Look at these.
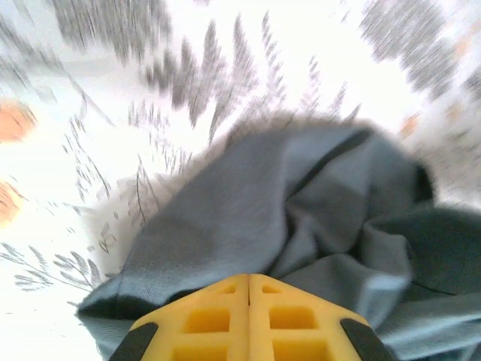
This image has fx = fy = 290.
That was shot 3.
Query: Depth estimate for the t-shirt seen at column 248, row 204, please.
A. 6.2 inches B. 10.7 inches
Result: A
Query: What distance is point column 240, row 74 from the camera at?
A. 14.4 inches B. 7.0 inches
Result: B
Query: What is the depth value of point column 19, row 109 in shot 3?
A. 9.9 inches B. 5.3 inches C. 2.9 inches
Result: B
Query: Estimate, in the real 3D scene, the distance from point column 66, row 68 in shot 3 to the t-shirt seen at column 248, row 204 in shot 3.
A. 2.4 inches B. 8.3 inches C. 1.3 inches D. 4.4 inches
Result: D
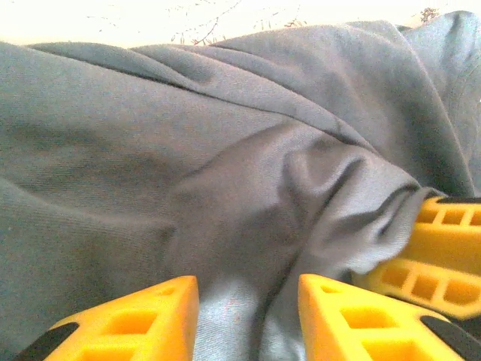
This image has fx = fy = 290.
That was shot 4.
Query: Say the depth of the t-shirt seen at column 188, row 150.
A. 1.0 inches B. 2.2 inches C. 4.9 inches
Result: C
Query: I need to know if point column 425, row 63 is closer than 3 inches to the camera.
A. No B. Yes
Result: A
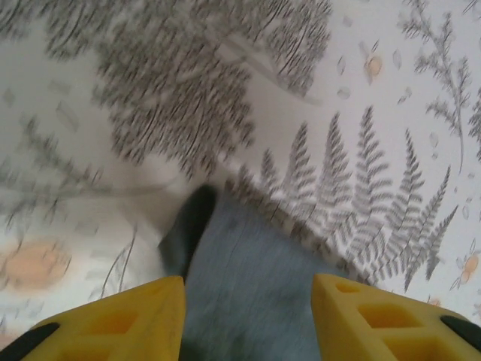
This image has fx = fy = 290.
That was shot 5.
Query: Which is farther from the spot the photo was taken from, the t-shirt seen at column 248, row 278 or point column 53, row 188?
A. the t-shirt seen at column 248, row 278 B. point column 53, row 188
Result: A
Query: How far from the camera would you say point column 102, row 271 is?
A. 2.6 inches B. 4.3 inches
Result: B
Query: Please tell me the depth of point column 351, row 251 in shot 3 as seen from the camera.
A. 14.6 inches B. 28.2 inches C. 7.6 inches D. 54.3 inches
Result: C
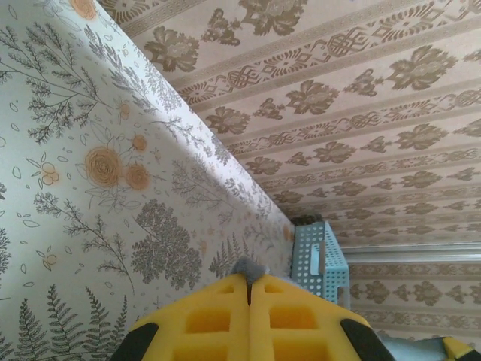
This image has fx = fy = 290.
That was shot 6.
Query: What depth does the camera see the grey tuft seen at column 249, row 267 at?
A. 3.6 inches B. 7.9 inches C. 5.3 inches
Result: A
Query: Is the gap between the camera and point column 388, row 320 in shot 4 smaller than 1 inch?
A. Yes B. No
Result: B
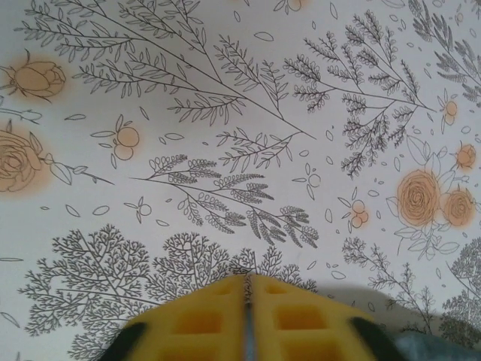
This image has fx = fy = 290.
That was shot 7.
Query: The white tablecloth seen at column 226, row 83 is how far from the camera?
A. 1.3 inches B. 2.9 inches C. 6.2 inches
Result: C
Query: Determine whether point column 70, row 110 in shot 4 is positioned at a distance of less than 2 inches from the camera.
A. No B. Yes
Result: A
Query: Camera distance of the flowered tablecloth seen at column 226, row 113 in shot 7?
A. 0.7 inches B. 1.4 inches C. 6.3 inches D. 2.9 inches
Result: C
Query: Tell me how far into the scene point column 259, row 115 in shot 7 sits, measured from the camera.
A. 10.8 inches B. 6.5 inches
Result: B
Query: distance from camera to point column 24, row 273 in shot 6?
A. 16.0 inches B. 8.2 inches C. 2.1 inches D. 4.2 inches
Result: B
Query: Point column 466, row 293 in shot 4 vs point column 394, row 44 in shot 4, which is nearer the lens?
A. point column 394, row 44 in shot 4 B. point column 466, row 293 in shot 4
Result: B
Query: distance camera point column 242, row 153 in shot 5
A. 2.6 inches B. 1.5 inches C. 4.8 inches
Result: C
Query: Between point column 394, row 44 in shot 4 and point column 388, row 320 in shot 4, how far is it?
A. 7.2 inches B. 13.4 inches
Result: A
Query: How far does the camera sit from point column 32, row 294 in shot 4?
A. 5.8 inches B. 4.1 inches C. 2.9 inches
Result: B
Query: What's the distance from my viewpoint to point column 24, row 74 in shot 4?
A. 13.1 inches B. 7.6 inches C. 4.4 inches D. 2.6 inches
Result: C
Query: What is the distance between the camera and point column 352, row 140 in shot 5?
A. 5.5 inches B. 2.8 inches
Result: A
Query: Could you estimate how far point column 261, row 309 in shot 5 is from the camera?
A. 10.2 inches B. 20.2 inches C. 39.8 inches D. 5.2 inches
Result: D
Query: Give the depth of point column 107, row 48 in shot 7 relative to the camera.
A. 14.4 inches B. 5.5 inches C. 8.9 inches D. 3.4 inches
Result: B
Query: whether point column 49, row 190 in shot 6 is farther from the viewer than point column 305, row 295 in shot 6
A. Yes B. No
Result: A
